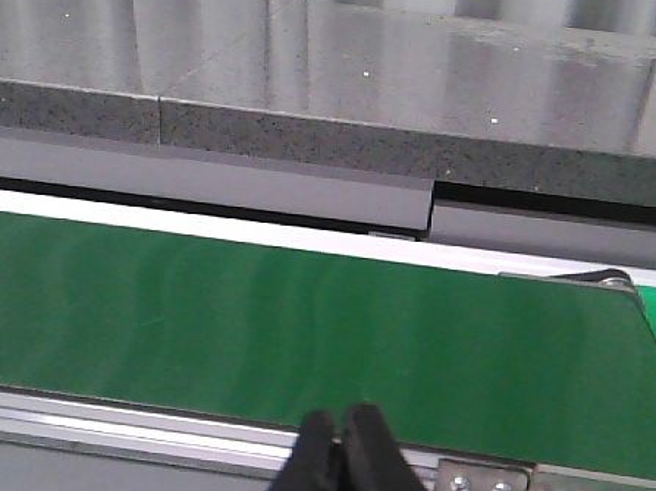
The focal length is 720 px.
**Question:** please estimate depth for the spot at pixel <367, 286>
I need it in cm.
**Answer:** About 37.9 cm

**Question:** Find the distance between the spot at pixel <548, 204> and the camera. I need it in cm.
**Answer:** About 59.3 cm

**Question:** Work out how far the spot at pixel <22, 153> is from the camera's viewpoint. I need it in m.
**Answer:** About 0.611 m

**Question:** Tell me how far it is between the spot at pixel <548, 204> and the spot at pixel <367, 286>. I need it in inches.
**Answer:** About 10.7 in

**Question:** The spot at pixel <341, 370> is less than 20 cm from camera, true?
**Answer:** Nope

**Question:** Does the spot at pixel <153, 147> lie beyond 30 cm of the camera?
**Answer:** Yep

